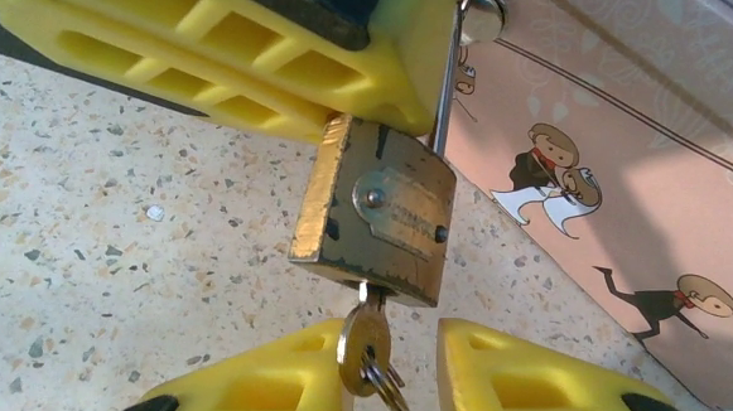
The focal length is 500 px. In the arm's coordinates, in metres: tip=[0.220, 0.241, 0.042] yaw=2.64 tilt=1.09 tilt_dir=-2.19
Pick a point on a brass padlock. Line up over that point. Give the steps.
Brass padlock: pixel (374, 207)
Where the gripper would land: (396, 344)
Offset right in the image ≈ -0.009 m
Offset up in the image ≈ 0.013 m
Image right, in the arm's axes = (cos(yaw), sin(yaw)) = (cos(2.64), sin(2.64)) = (-0.877, 0.481)
Image up, in the arm's axes = (-sin(yaw), cos(yaw)) = (-0.481, -0.877)
Move = offset right · image right + offset up · image up = -0.009 · (-0.877, 0.481) + 0.013 · (-0.481, -0.877) = (0.002, -0.016) m
Target = tip + move = (0.220, 0.241) + (0.002, -0.016) = (0.222, 0.225) m
Distance to move = √(0.002² + (-0.016)²) = 0.016 m
Lined up before moving (within 0.02 m)? 0.016 < 0.02, so yes
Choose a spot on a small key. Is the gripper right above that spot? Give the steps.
Small key: pixel (366, 346)
Where the gripper would land: (396, 344)
Offset right in the image ≈ -0.007 m
Offset up in the image ≈ -0.005 m
Image right, in the arm's axes = (cos(yaw), sin(yaw)) = (cos(2.64), sin(2.64)) = (-0.877, 0.481)
Image up, in the arm's axes = (-sin(yaw), cos(yaw)) = (-0.481, -0.877)
Move = offset right · image right + offset up · image up = -0.007 · (-0.877, 0.481) + (-0.005) · (-0.481, -0.877) = (0.009, 0.001) m
Target = tip + move = (0.220, 0.241) + (0.009, 0.001) = (0.229, 0.242) m
Distance to move = √(0.009² + 0.001²) = 0.009 m
Lined up (within 0.02 m)? 0.009 < 0.02, so yes
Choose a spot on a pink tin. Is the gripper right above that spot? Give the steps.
Pink tin: pixel (640, 169)
Where the gripper would land: (396, 344)
Offset right in the image ≈ 0.052 m
Offset up in the image ≈ 0.036 m
Image right, in the arm's axes = (cos(yaw), sin(yaw)) = (cos(2.64), sin(2.64)) = (-0.877, 0.481)
Image up, in the arm's axes = (-sin(yaw), cos(yaw)) = (-0.481, -0.877)
Move = offset right · image right + offset up · image up = 0.052 · (-0.877, 0.481) + 0.036 · (-0.481, -0.877) = (-0.063, -0.007) m
Target = tip + move = (0.220, 0.241) + (-0.063, -0.007) = (0.157, 0.234) m
Distance to move = √((-0.063)² + (-0.007)²) = 0.063 m
Lined up (within 0.02 m)? 0.063 ≥ 0.02, so no
